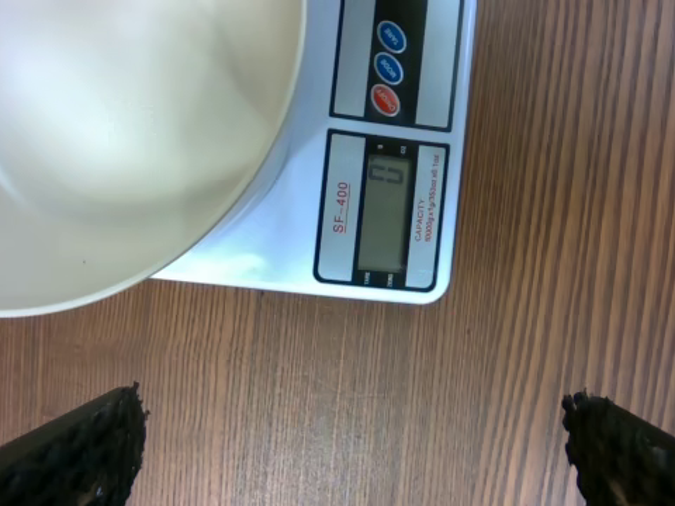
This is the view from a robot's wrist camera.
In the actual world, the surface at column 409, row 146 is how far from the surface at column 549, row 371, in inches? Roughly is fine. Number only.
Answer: 5
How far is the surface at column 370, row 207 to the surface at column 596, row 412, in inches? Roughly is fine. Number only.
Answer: 5
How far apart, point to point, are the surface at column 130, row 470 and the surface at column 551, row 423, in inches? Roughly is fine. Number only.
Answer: 8
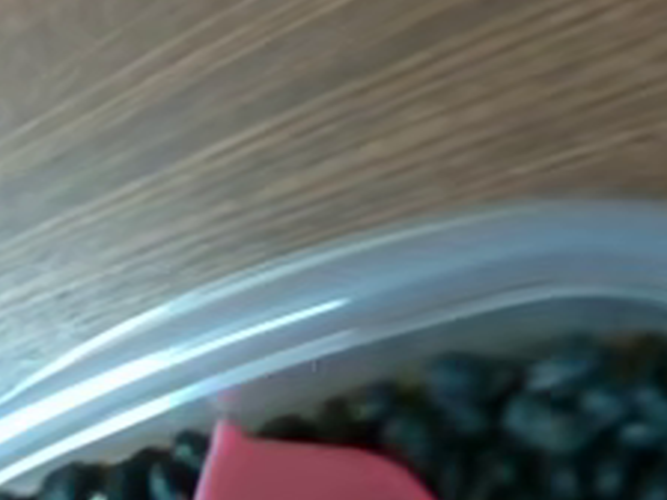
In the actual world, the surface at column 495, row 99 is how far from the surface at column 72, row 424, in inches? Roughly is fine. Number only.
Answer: 5
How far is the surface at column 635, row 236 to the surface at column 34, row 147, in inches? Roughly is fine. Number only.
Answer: 5
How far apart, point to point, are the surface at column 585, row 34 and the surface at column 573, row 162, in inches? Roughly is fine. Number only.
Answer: 1
